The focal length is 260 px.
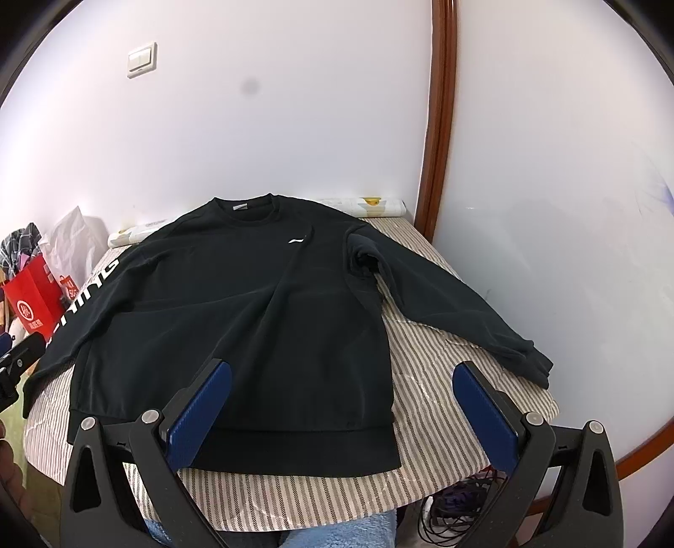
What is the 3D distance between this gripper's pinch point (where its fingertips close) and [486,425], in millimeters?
79

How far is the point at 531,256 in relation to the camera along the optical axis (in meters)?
0.43

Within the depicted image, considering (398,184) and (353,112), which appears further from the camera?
(398,184)

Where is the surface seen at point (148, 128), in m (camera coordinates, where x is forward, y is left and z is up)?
(0.459, 0.516, 0.430)

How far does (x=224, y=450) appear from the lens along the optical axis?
0.22m

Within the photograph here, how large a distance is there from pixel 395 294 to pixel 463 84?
62.8 centimetres

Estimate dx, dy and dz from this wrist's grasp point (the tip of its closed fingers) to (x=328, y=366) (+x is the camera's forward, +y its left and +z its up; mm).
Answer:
(197, 14, -68)

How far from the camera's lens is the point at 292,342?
14.06 inches

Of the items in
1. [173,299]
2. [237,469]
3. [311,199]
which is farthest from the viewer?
[311,199]

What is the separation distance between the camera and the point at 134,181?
1.741ft

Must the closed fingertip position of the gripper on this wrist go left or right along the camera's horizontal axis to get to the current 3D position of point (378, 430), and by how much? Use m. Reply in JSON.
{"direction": "right", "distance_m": 0.044}

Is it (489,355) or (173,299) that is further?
(173,299)

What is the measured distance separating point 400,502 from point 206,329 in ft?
1.16

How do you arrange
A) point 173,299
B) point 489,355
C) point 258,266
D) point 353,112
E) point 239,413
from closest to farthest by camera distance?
point 239,413 < point 489,355 < point 173,299 < point 258,266 < point 353,112

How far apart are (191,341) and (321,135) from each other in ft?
1.94

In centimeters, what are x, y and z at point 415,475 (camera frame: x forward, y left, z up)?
(20.5, -8.0, -19.6)

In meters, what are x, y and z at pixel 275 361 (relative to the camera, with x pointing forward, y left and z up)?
(0.329, 0.084, -0.101)

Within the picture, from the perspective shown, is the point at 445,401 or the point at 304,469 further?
the point at 445,401

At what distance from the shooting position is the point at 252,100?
51.1cm

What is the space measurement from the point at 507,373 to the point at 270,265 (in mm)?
462

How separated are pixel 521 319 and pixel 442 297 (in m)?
0.27

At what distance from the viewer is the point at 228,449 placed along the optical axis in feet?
0.73

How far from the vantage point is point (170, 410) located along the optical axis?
0.07 m

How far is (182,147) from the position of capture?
530 millimetres

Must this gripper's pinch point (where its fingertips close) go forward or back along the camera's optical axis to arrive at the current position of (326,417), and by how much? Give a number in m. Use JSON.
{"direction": "forward", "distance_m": 0.135}

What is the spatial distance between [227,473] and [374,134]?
801mm

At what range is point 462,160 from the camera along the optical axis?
0.60 m
